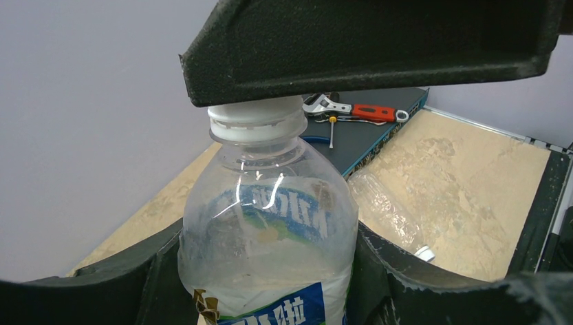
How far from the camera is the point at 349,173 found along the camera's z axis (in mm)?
634

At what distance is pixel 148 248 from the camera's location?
90 mm

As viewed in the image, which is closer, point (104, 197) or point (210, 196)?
point (210, 196)

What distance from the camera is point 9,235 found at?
0.532 m

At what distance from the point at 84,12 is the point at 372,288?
24.07 inches

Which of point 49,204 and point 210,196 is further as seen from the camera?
point 49,204

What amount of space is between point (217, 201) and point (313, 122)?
658 mm

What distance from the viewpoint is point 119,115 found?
1.962 feet

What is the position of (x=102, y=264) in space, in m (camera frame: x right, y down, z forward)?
(-0.048, 0.027, 0.078)

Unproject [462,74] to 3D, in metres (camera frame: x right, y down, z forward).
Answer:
(0.039, -0.020, 0.065)

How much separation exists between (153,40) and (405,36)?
2.082 feet

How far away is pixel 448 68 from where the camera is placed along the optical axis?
0.214 feet

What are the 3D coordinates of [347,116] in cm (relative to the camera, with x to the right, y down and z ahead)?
(14.8, -11.0, 71.7)

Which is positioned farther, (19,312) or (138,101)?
(138,101)

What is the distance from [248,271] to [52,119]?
0.588 metres

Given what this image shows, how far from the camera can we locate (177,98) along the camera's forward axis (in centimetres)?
68.5

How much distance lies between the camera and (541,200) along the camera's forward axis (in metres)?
0.566

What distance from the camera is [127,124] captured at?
0.619m

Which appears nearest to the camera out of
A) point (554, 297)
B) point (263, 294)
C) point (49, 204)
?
point (554, 297)

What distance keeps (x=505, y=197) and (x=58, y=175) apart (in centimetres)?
86.5

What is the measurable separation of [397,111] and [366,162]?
0.144m

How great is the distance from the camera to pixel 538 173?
23.74 inches

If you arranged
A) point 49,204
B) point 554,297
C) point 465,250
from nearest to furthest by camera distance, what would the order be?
point 554,297
point 465,250
point 49,204
